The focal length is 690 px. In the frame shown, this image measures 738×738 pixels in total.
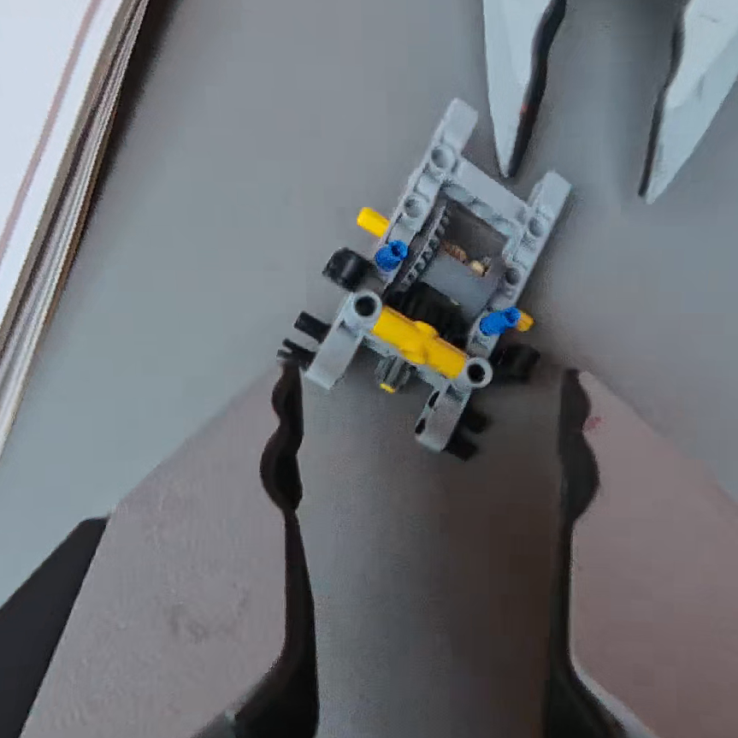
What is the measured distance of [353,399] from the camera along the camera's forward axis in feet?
0.60

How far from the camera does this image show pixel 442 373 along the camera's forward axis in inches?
6.79

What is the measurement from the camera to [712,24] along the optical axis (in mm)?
167

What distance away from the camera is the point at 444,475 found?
18.1 centimetres

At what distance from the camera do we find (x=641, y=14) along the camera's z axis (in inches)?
9.36

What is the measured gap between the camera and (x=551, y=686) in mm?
70

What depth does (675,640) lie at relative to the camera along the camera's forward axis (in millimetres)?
69
